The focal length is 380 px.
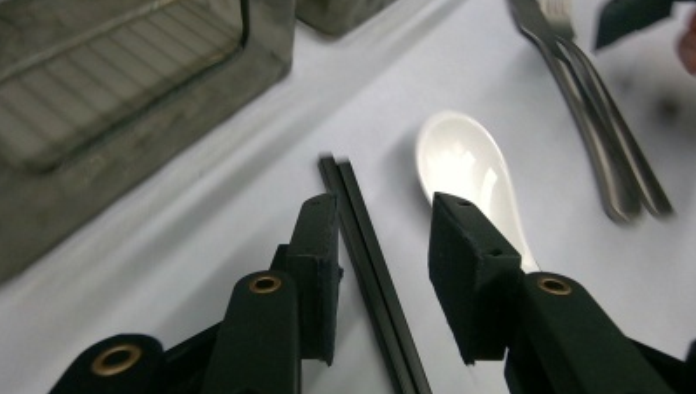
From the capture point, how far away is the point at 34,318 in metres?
0.115

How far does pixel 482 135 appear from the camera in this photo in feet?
0.525

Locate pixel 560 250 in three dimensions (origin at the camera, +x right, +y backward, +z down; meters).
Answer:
(0.092, -0.162, 0.023)

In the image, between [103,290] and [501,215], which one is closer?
[103,290]

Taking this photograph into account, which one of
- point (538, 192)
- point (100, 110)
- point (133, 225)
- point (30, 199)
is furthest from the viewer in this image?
point (538, 192)

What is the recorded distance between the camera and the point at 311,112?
0.576 feet

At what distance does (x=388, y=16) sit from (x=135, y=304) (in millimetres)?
197

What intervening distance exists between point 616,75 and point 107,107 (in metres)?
0.283

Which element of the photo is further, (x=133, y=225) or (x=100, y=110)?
(x=100, y=110)

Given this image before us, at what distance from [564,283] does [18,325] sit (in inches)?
5.81

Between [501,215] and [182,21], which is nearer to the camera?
[501,215]

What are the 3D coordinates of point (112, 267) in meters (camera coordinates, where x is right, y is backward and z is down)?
(-0.079, -0.126, 0.024)

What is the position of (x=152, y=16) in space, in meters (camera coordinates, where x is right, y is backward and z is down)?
(-0.097, -0.188, -0.090)

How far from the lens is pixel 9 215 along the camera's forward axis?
0.103 m

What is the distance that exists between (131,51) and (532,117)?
202mm

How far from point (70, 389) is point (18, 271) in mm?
96

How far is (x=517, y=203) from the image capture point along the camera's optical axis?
6.73 inches

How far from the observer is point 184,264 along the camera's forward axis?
0.430ft

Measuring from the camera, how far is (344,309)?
0.436ft

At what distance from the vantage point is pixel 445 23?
230 millimetres

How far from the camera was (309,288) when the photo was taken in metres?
0.073

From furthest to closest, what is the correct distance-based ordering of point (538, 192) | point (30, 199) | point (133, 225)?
1. point (538, 192)
2. point (133, 225)
3. point (30, 199)

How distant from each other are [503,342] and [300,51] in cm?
16.8
